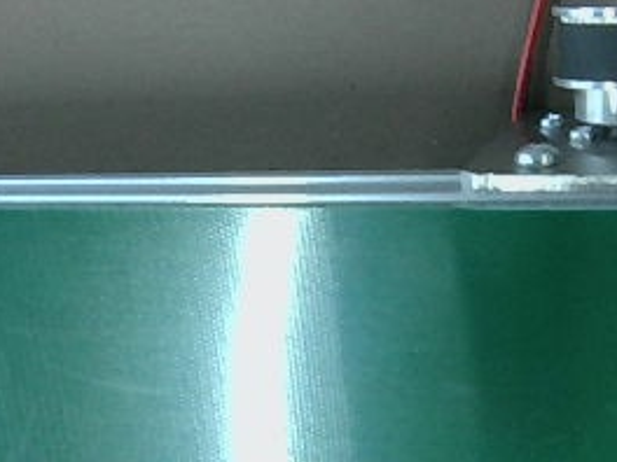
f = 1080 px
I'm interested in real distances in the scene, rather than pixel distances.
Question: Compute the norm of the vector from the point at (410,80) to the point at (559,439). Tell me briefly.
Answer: Roughly 3.9 inches in a straight line.

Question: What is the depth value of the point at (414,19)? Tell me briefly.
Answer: Roughly 9.6 inches.

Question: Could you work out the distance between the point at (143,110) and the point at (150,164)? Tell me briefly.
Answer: Straight line: 0.5 inches.

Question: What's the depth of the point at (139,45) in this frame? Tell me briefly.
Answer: About 10.5 inches from the camera.

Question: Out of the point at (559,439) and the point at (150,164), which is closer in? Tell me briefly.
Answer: The point at (559,439), by the look of it.

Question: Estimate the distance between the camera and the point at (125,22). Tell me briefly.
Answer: I'd estimate 10.5 inches.

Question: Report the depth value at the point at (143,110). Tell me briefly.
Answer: About 10.7 inches.

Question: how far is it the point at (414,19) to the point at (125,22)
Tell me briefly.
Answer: Somewhere around 2.8 inches.

